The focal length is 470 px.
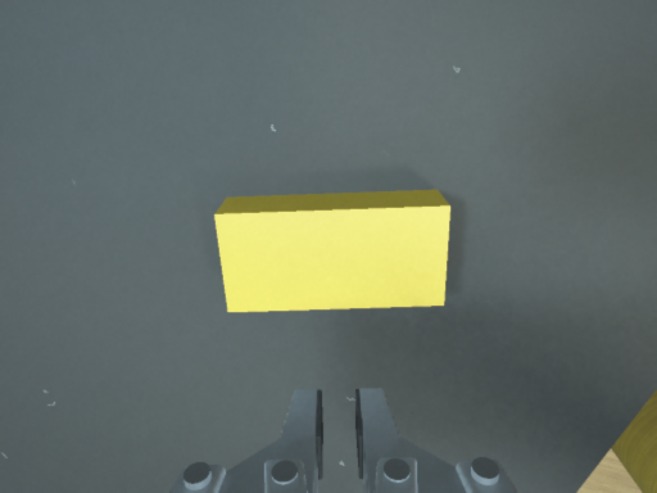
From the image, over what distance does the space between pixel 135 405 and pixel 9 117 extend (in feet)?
0.432

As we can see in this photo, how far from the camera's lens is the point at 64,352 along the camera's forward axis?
0.672 feet

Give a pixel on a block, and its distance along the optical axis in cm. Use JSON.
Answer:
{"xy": [334, 250], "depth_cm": 16.3}

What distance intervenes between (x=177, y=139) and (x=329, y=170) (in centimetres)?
5.6

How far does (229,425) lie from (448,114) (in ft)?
0.552

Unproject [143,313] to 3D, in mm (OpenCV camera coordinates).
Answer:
(-79, 29, 197)

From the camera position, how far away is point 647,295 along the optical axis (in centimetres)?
19.3

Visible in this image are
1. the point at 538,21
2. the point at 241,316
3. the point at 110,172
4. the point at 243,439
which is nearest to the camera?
the point at 538,21

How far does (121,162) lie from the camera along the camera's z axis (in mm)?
172

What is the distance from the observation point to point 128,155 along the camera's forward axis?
0.562ft

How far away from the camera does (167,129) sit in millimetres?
167

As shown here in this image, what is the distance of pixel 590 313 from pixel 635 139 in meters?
0.073

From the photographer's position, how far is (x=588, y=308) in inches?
7.68

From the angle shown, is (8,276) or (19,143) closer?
(19,143)

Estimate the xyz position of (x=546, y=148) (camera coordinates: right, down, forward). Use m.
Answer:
(0.079, -0.036, 0.169)

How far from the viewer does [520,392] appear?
0.212 metres

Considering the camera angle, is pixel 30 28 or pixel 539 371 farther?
pixel 539 371

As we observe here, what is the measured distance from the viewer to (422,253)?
0.163m
